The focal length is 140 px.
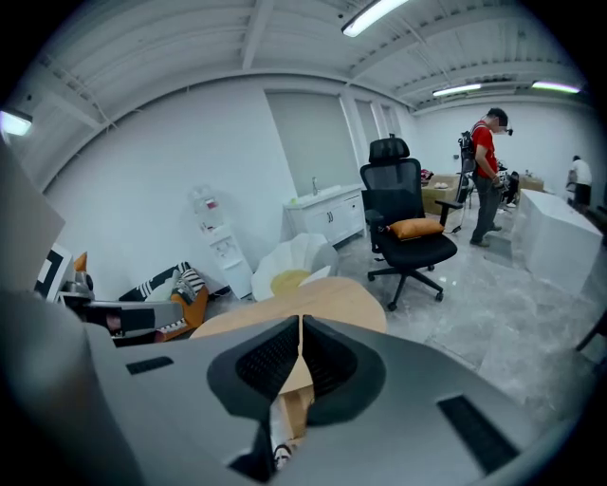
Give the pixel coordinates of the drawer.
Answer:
[295, 408]

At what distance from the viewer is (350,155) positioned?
2262 mm

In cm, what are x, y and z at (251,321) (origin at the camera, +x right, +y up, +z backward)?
(-25.1, -35.8, -62.8)

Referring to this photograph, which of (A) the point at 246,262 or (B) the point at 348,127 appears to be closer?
(A) the point at 246,262

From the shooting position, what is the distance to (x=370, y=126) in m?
2.320

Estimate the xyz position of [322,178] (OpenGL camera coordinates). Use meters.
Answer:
(0.303, 1.073, -2.110)

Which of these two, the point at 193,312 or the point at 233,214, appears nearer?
the point at 193,312

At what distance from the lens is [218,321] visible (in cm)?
67.1

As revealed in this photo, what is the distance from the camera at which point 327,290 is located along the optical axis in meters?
0.690

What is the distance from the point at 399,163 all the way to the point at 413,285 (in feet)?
3.273

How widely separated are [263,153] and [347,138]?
1.646 meters

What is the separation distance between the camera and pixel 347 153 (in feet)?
7.295

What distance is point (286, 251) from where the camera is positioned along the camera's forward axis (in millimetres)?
1516

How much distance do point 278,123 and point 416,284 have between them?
2.445 m

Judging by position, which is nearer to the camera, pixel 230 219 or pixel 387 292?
pixel 387 292

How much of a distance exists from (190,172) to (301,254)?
1515 mm

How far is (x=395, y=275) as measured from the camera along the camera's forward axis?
1.186m

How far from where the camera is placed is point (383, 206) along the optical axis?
3.365 ft
